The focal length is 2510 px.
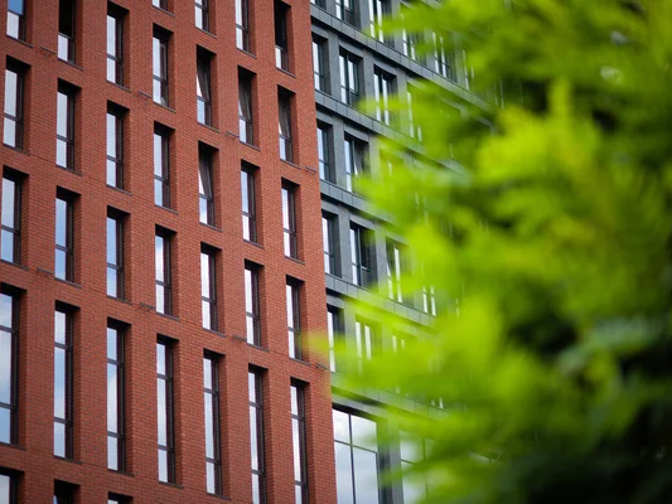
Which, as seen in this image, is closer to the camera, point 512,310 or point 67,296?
point 512,310

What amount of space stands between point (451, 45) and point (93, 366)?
1811 inches

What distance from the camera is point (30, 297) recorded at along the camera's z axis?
57.3 m

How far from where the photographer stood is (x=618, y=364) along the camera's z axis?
34.3ft

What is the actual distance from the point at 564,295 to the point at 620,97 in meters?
1.59

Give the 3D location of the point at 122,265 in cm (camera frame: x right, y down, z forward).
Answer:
(-532, 33, 6255)

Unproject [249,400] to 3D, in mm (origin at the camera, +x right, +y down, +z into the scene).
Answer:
(-2282, 3885, 65734)

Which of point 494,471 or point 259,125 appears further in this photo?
point 259,125

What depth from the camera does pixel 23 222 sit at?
5864 cm

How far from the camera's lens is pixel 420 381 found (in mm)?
10078

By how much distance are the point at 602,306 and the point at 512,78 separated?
128 inches

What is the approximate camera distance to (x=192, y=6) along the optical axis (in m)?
70.0

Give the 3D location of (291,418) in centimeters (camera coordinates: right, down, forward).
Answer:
(-119, 450, 6758)

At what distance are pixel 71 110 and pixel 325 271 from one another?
41.9ft

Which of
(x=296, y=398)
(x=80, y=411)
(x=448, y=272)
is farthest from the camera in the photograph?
(x=296, y=398)

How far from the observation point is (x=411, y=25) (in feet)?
42.9

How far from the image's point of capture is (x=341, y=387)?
428 inches

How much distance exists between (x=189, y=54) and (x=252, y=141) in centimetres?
366

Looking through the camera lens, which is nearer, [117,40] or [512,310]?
[512,310]

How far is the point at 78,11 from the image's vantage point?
6419cm

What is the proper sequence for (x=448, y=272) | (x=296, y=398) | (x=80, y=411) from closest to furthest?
(x=448, y=272)
(x=80, y=411)
(x=296, y=398)

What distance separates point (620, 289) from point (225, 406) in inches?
2155

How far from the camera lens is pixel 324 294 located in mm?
71690
